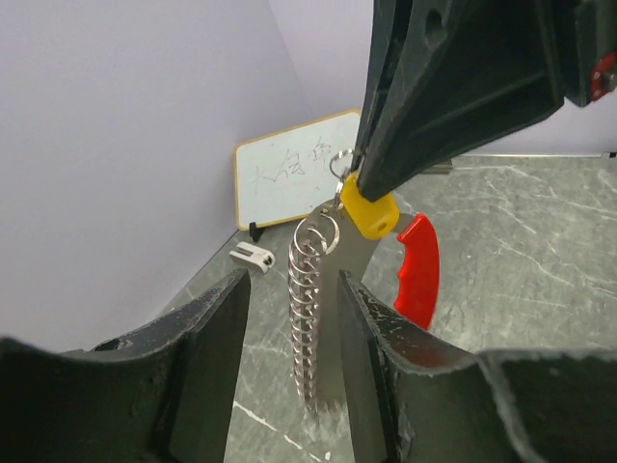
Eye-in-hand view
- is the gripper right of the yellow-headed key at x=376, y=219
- no
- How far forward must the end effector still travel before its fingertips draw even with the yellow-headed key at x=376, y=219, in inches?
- 1.5 inches
